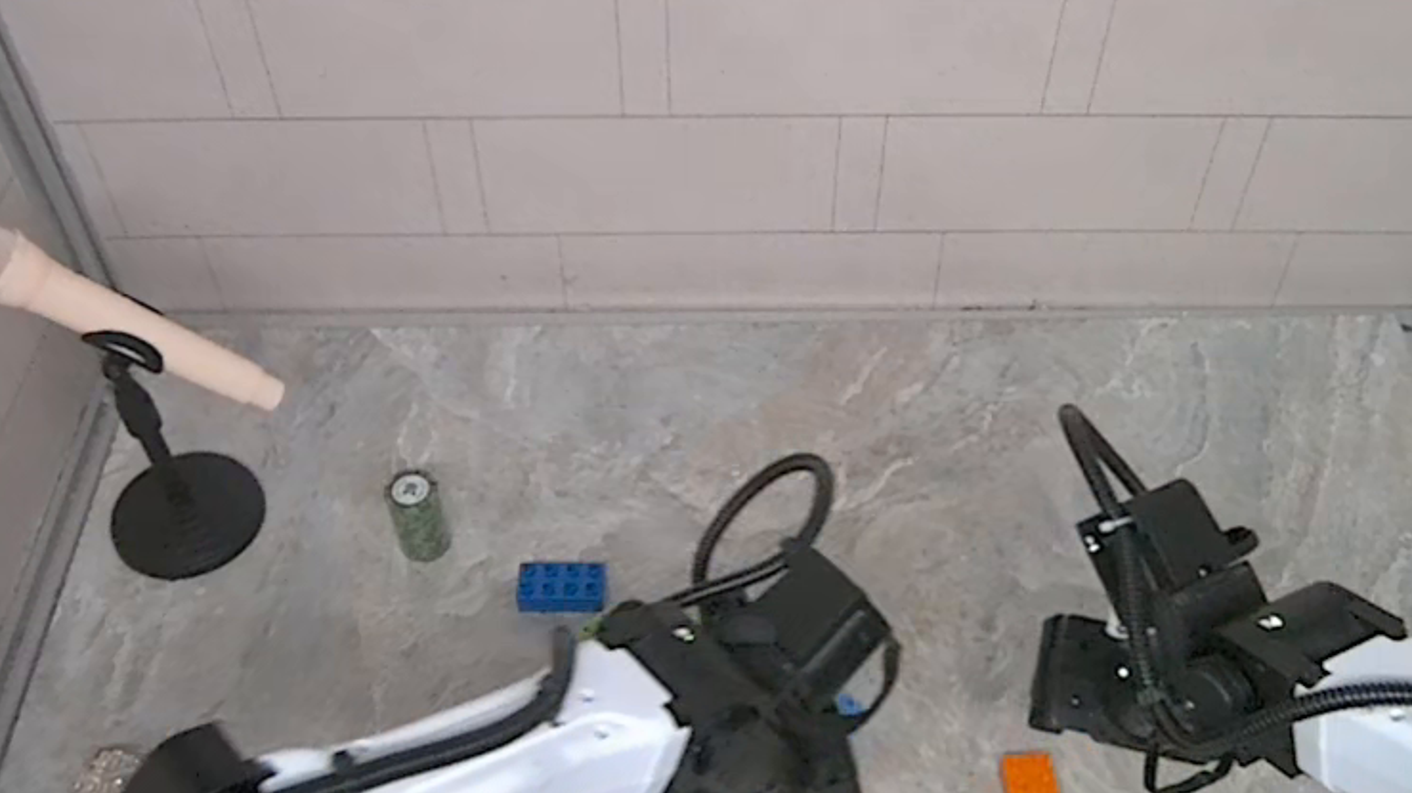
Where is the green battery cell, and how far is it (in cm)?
(417, 514), 101.4 cm
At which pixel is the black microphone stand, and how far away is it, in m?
(190, 513), 1.059 m
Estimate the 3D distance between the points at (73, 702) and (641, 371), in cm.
49.1
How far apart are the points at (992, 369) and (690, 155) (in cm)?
30.8
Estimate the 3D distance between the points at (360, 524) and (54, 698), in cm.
23.8
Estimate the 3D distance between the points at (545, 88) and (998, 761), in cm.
60.0
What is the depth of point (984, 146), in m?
1.127
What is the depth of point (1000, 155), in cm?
112.7
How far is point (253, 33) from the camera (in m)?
1.033
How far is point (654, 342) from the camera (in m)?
1.194
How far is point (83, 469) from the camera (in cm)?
115.3
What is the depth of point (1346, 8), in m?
1.021
